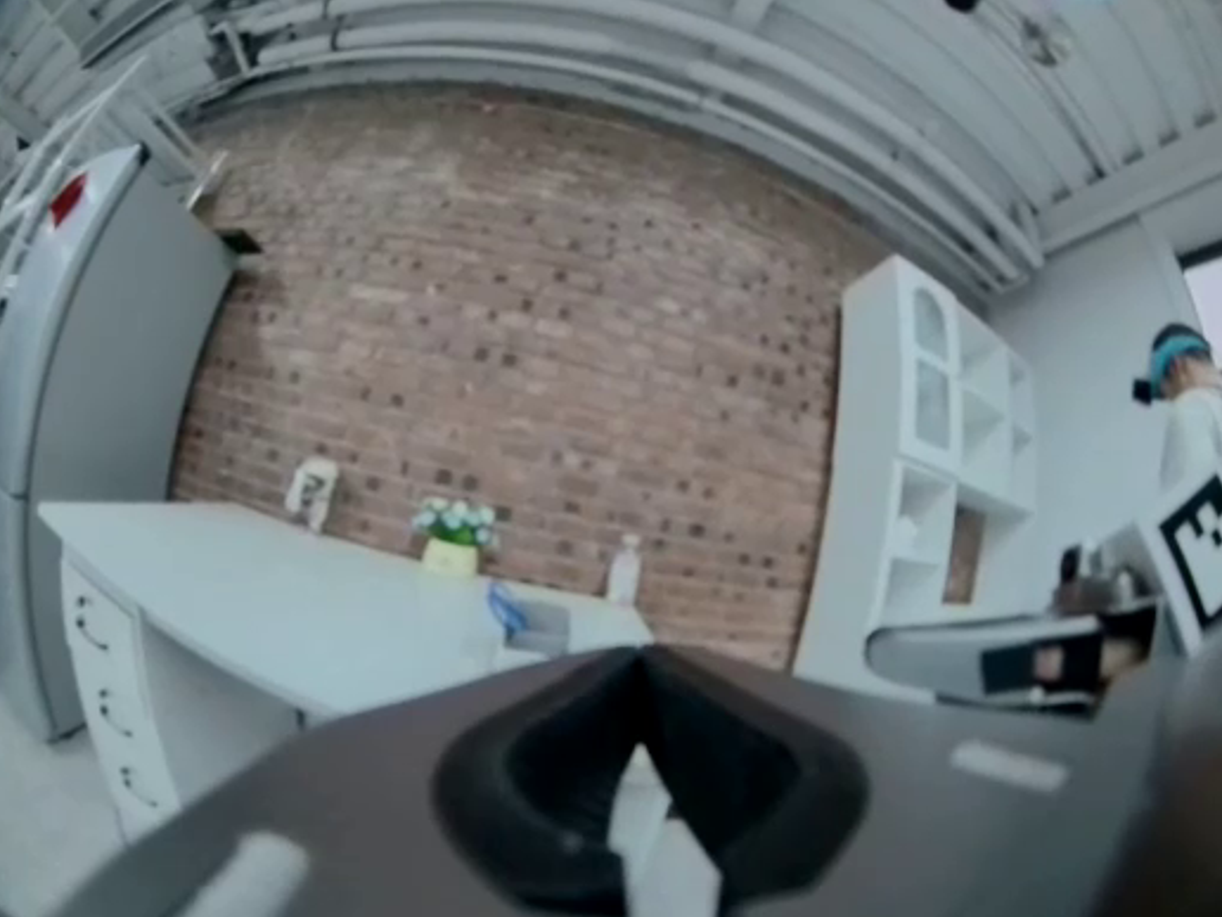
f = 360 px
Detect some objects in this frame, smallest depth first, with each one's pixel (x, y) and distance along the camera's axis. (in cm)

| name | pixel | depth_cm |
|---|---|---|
| blue object | [500, 600] | 43.5 |
| potted flower plant | [458, 531] | 74.9 |
| white plastic bottle | [626, 567] | 84.9 |
| white shelf cabinet | [934, 415] | 88.2 |

